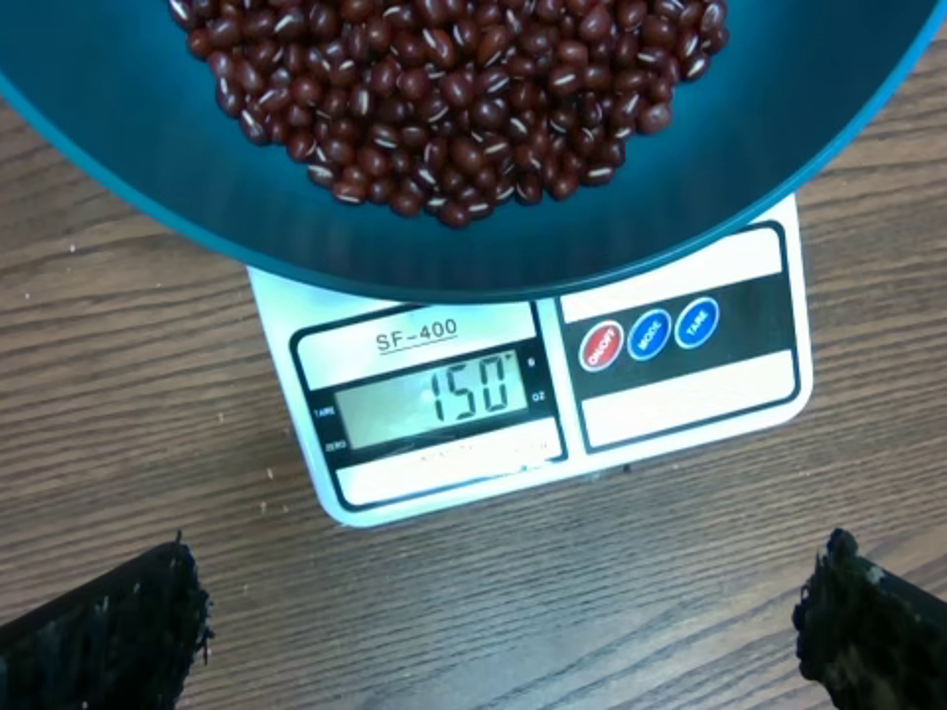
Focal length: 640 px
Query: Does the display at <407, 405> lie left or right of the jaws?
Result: left
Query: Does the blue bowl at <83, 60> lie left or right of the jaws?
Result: left
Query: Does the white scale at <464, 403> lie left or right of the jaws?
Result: left
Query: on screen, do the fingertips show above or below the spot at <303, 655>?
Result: above
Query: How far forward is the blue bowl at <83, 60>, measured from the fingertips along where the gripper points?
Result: 48 millimeters
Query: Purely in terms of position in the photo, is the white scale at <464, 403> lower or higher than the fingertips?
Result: higher
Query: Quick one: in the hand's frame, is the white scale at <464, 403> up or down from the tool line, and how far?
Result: down 21 millimeters
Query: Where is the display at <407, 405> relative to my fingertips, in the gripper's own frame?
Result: left 31 millimeters, down 21 millimeters and forward 87 millimeters
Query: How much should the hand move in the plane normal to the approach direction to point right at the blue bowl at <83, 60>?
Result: left 73 millimeters and up 70 millimeters
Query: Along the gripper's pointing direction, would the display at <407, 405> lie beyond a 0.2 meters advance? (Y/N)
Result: N
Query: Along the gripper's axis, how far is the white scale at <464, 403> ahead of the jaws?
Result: 89 millimeters
